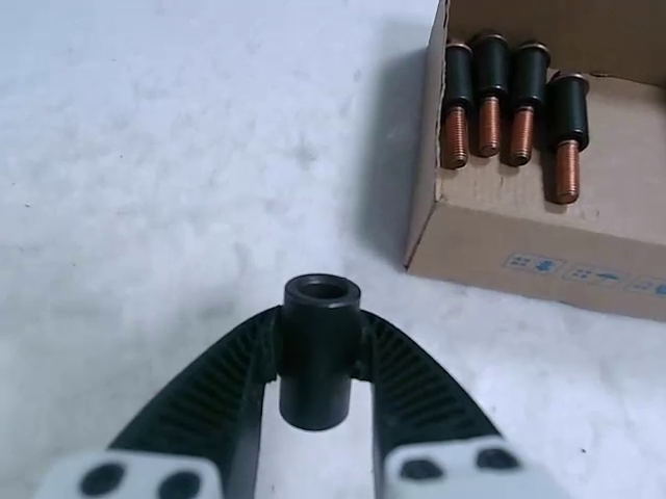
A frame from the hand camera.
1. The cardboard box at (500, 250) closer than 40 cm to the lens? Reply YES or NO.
YES
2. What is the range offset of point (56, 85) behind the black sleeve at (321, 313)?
Approximately 12.9 cm
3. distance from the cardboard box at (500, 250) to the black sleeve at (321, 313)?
Approximately 8.0 cm
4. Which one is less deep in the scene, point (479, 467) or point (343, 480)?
Point (479, 467)
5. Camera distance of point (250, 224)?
Approximately 20.5 cm
